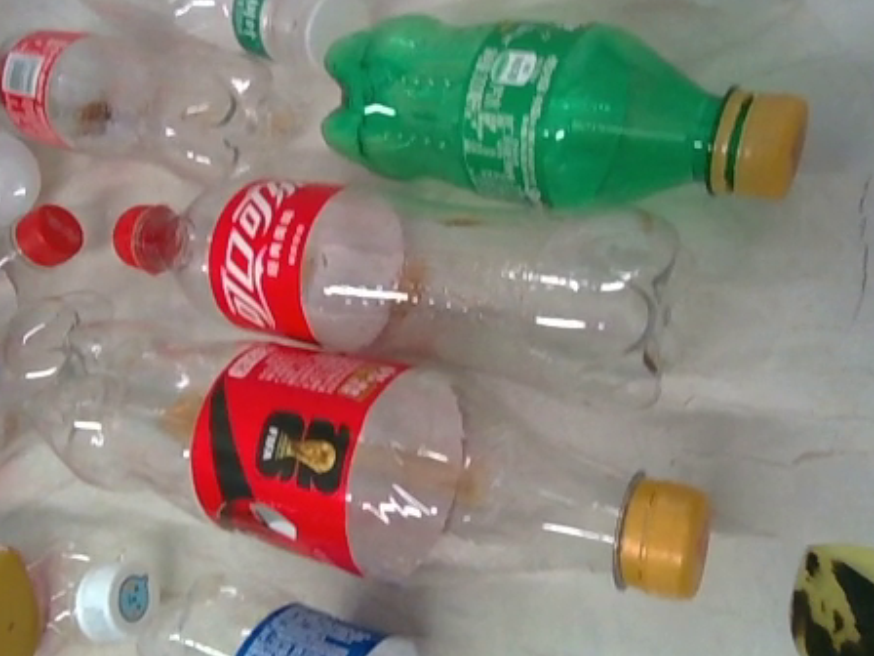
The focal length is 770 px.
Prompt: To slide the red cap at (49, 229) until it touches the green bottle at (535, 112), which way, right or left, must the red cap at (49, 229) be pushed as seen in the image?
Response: Right.

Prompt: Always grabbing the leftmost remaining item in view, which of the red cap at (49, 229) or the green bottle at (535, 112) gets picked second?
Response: The green bottle.

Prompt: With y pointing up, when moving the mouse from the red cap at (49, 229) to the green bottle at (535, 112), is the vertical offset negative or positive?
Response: Positive.

